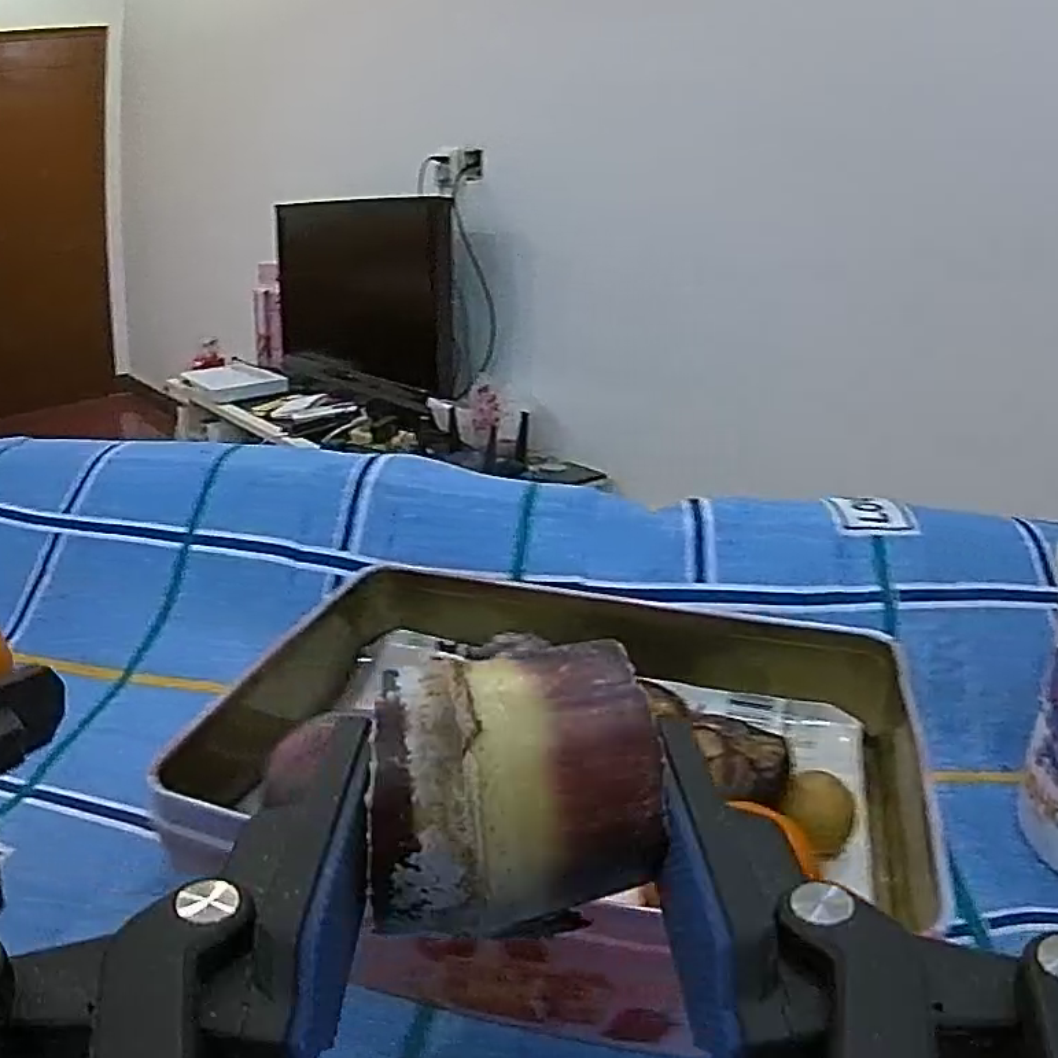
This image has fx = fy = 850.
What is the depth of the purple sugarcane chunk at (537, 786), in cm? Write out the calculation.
Real span ≈ 3.5 cm
Edges: (373, 786), (662, 786)
Span in pixels = 662 − 373 = 289 px
Distance from the camera = focal length × real span ÷ span in pixels = 850 × 3.5 ÷ 289 = 10.3 cm
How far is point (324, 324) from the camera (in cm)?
212.5
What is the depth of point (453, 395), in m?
1.838
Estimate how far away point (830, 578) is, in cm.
31.5
